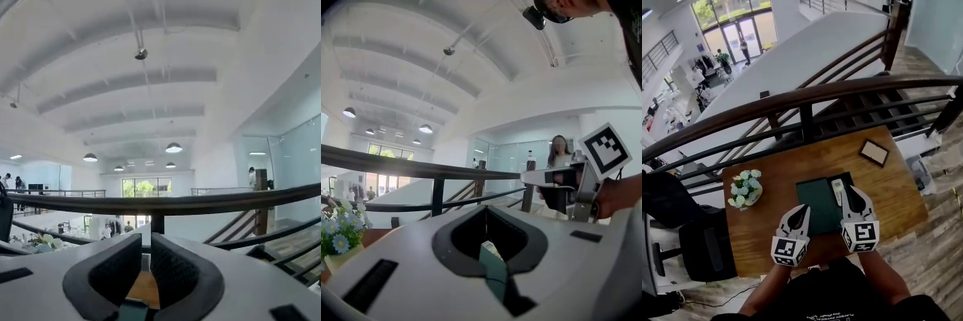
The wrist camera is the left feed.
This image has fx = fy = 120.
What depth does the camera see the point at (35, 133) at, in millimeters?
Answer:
about 3441mm
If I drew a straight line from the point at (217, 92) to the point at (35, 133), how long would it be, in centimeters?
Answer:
about 629.2cm
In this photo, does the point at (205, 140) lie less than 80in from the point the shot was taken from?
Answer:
nope
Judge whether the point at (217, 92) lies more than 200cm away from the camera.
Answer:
yep
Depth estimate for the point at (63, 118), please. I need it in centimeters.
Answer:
about 384.2cm
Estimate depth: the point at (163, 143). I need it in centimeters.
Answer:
about 611.8cm
